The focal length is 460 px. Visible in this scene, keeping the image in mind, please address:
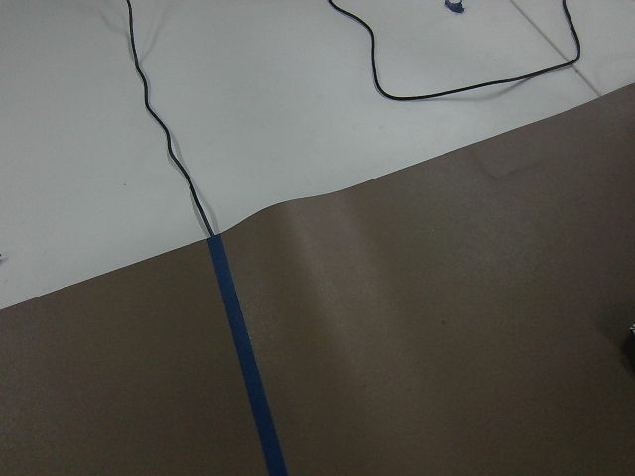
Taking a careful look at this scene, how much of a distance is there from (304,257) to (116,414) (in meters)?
0.15

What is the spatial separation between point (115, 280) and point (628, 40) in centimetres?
59.0

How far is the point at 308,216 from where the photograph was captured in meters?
0.33

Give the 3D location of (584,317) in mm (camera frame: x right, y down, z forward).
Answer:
(159, 46, 275)

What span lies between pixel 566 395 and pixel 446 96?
1.157 ft

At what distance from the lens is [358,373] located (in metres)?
0.27

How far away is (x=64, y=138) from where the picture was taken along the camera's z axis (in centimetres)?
53.9

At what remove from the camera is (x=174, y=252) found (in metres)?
0.33

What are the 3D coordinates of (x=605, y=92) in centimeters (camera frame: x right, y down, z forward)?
(30.7, -15.8, 49.1)

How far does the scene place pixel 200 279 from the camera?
31.4cm

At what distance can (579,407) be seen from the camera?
9.92 inches

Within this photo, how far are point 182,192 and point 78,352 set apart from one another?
0.22 metres

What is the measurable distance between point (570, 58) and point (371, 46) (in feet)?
0.74

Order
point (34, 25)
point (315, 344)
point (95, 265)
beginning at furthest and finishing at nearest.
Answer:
point (34, 25) → point (95, 265) → point (315, 344)

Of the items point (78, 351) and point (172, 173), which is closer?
point (78, 351)

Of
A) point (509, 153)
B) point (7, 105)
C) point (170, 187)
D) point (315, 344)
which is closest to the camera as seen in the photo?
point (315, 344)

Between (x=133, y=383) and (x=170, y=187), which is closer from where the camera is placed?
(x=133, y=383)

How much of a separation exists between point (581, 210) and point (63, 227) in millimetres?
472

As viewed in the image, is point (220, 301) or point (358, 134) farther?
point (358, 134)

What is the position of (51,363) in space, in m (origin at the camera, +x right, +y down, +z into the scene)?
(-0.172, 0.079, 0.297)

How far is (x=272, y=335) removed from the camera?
0.29 metres

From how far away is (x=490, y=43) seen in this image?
0.54 m

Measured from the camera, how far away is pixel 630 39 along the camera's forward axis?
1.708 feet
